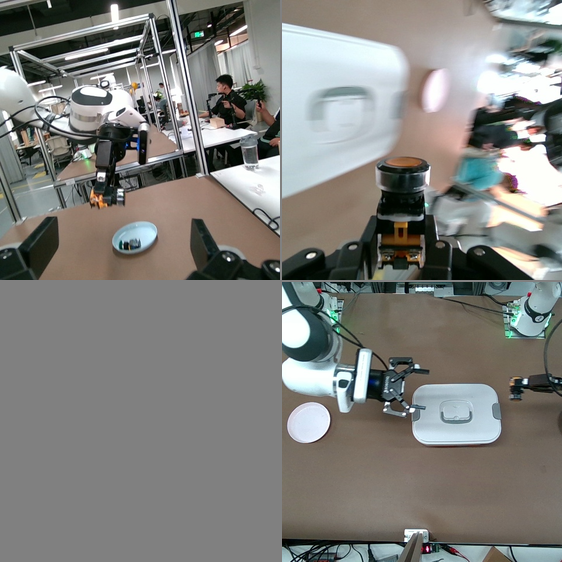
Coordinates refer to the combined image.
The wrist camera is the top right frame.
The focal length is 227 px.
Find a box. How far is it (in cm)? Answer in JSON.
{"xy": [293, 135], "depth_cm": 31.2}
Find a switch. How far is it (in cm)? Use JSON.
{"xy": [402, 192], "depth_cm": 13.4}
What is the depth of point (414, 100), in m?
0.863
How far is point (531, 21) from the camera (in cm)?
127.5
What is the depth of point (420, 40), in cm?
76.4
